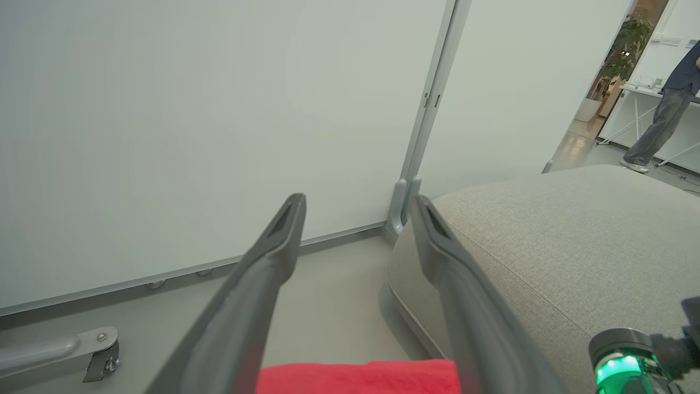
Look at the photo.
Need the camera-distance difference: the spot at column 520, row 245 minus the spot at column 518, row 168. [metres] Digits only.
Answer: -0.774
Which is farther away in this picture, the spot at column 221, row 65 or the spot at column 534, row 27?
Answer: spot at column 534, row 27
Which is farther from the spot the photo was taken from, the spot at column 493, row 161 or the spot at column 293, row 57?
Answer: spot at column 493, row 161
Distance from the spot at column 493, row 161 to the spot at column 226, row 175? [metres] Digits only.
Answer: 0.976
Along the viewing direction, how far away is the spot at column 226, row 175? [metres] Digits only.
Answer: 0.545
